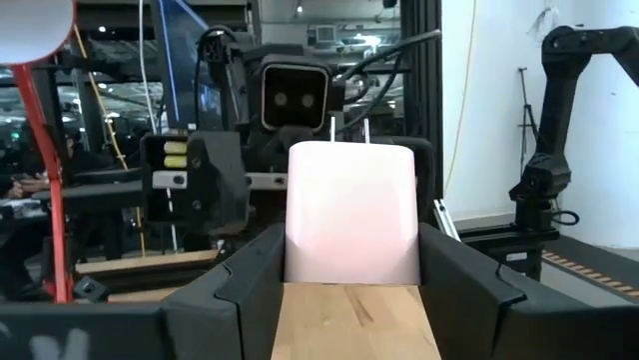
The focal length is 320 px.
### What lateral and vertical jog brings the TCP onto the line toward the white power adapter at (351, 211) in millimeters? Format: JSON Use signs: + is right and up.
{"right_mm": -2, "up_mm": 16}

